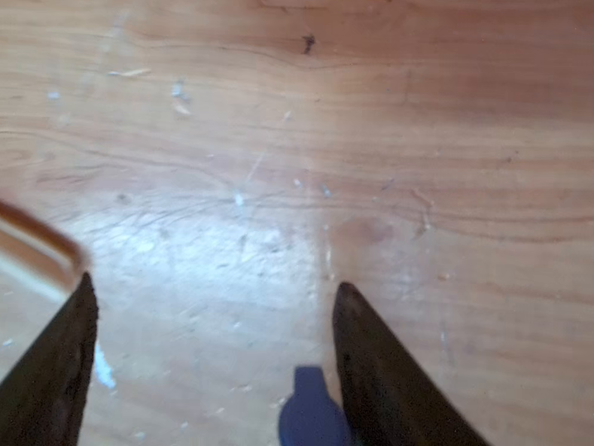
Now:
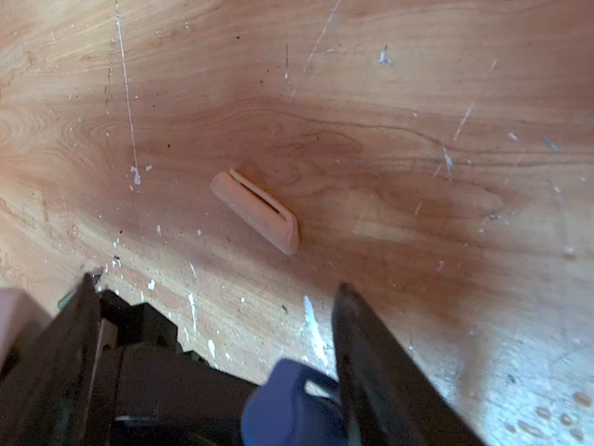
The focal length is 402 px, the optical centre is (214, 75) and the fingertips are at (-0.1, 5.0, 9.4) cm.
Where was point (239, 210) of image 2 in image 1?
out of view
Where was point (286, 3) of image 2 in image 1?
[50, 0]
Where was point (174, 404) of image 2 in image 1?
out of view
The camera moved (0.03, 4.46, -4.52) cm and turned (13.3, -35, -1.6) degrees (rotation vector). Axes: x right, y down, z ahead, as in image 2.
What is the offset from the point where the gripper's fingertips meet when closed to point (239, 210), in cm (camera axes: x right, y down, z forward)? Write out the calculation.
Same point in image 1: out of view, so can't triangulate
Depth ≈ 21.8 cm
Right of the camera ≈ 1.3 cm
Down from the camera ≈ 6.8 cm
From the fingertips = (right, down, depth) − fingertips = (1.3, 6.8, 21.8) − (-0.1, 5.0, 9.4) = (1.4, 1.8, 12.4) cm
If I closed now, would that point be between the fingertips? no
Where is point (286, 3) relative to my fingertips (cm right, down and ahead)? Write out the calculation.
Same point in image 1: (50, 0)
Lens distortion: small
Without the rotation = (50, 0) rotated by (-13.3, 35, 1.6) degrees = (308, 98)
Disparity in y = 98 − 3 = 95 px
Pixels from centre = 98 − 75 = 23 px
Depth = (focal length × move down − pixels from centre × move ahead) / disparity = (402 × 4.46 − 23 × (-4.52)) / 95 = (1792.92 − (-103.96)) / 95 = 1896.88 / 95 = 20.0 cm
Right of the camera ≈ 3.6 cm
Down from the camera ≈ -3.4 cm
From the fingertips = (right, down, depth) − fingertips = (3.6, -3.4, 20.0) − (-0.1, 5.0, 9.4) = (3.7, -8.4, 10.6) cm
If I closed now, would that point be between the fingertips? no
